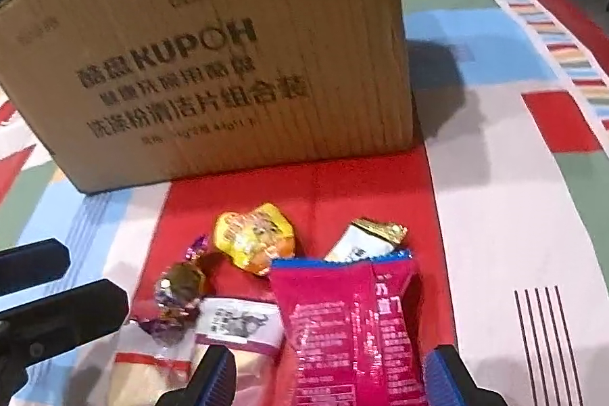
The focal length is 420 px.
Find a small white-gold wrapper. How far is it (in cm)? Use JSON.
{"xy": [367, 238], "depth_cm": 18.0}
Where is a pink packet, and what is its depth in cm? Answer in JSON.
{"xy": [352, 357], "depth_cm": 13.6}
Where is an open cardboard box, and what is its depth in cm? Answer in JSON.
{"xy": [224, 59], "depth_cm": 17.4}
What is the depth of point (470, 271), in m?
0.172
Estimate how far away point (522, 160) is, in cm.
20.4
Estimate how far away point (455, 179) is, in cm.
20.4
